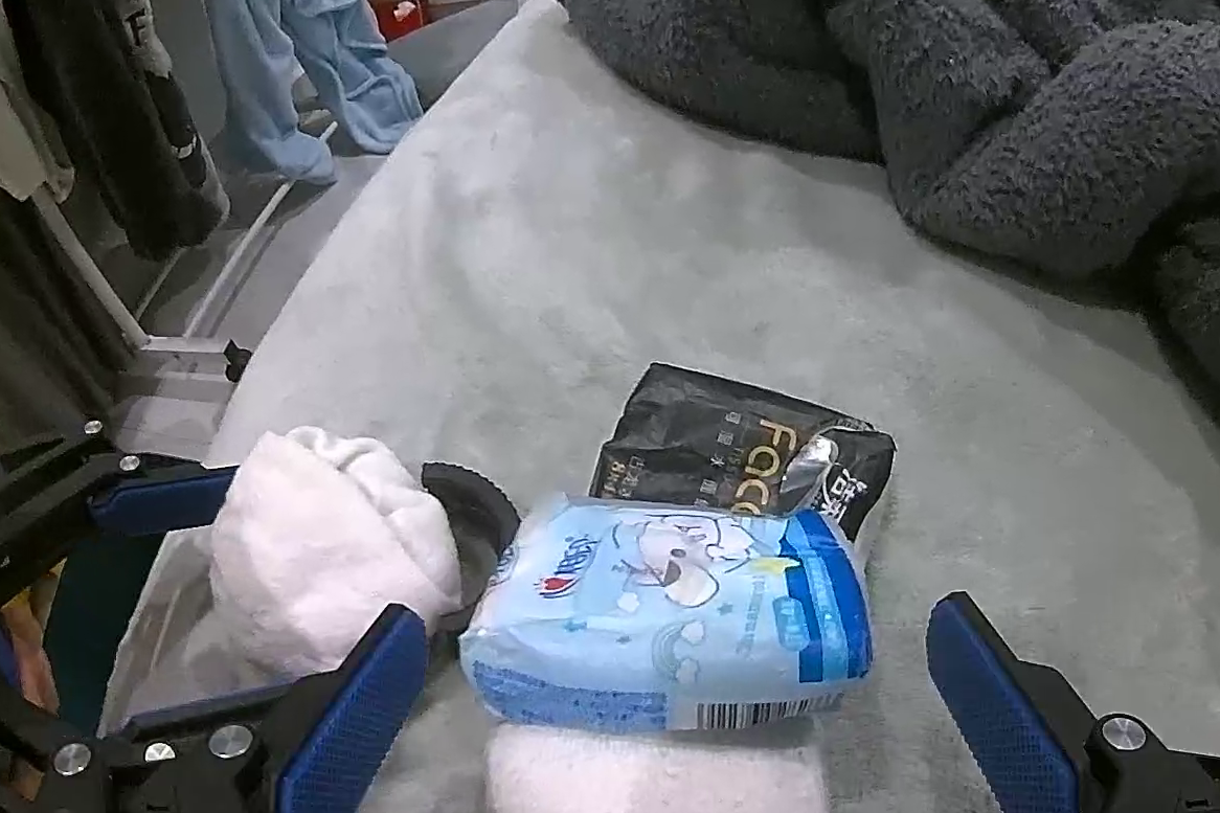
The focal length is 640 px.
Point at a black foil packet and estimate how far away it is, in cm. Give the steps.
Pixel: (746, 463)
Edges: (615, 427), (883, 488)
Apparent span = √((883 − 615)² + (488 − 427)²) = 275 px
Actual span ≈ 7.3 cm
Distance = focal length × actual span / apparent span = 640 × 7.3 / 275 = 17.0 cm
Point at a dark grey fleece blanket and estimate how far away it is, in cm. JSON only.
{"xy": [1042, 62], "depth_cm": 22.0}
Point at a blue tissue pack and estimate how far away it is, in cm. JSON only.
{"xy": [679, 625], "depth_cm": 10.3}
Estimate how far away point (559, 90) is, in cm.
31.8
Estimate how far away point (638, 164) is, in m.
0.271
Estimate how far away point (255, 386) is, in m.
0.218
